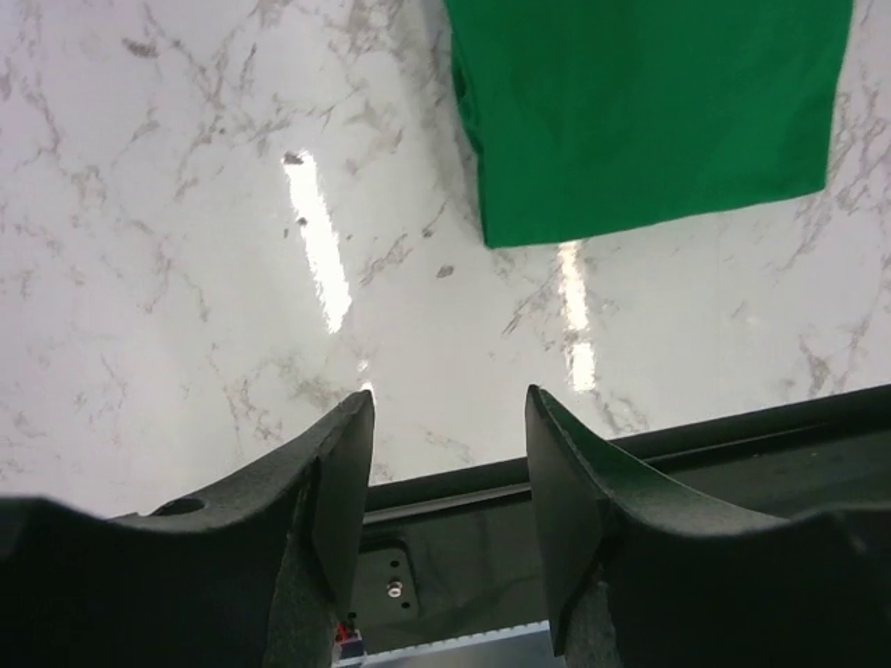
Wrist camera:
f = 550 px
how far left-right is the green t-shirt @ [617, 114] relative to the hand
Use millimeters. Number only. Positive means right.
91
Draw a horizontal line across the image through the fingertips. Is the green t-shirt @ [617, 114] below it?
no
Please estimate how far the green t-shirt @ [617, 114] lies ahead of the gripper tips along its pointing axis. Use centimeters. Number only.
19.9
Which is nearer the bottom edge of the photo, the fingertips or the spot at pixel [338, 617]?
the spot at pixel [338, 617]
